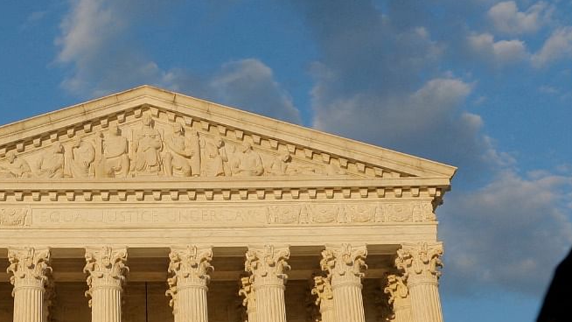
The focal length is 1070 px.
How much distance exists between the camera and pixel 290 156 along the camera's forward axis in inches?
1254

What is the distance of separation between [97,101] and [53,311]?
6685 mm

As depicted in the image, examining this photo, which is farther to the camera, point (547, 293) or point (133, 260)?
point (133, 260)

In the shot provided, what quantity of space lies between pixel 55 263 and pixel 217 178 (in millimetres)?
5498

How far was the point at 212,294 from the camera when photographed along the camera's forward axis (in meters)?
34.0

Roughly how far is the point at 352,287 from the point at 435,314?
2.45m

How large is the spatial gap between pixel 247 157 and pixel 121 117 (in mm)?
3983

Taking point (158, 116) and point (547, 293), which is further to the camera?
point (158, 116)

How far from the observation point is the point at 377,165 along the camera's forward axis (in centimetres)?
3171

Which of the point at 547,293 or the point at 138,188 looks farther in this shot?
the point at 138,188

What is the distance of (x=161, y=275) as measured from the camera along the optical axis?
3275 cm

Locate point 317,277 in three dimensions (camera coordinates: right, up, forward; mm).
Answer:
(959, -3549, 32731)

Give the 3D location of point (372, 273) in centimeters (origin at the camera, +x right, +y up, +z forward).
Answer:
(266, -348, 3352)

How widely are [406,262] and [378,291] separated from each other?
2.99 m

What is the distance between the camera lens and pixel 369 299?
3398 cm

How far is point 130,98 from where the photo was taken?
31.7 m

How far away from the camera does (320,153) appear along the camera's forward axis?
31.8m

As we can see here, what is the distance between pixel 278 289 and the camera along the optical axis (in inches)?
1196

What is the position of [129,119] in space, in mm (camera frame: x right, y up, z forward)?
(-4682, 1243, 31767)

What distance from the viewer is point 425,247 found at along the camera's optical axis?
31.3 meters

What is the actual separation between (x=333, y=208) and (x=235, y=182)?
9.74 ft
